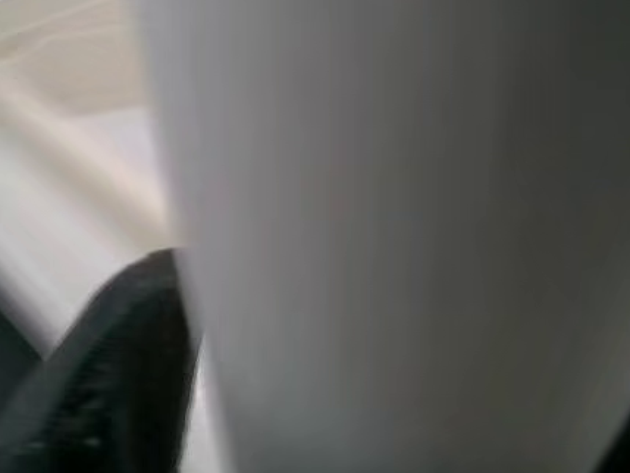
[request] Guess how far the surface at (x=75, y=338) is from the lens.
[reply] Its depth is about 6.7 cm.
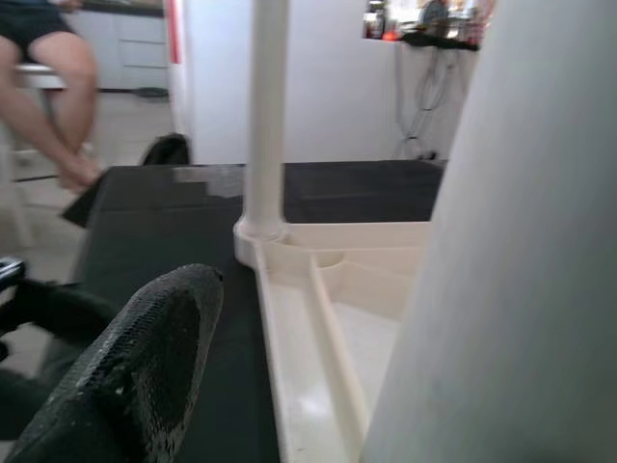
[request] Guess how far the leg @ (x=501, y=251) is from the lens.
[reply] Its depth is about 8.6 cm.
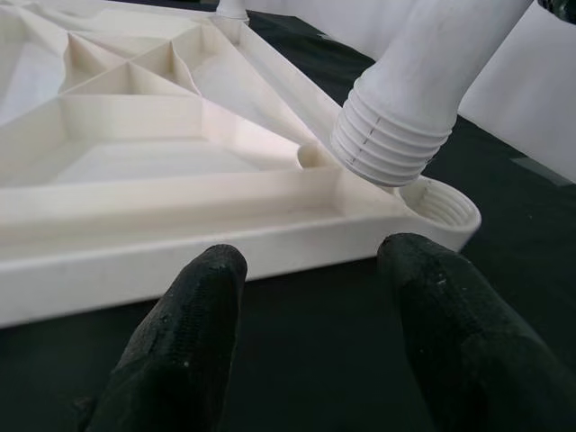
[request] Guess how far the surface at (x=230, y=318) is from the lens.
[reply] Its depth is about 7.7 cm.
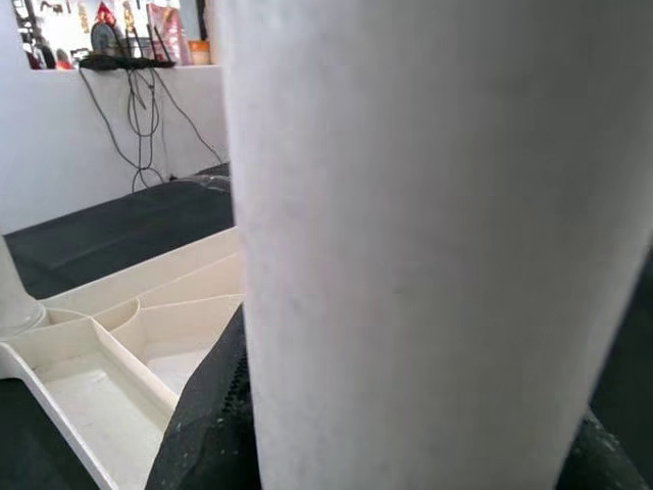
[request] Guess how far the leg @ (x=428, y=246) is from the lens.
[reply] Its depth is about 4.6 cm.
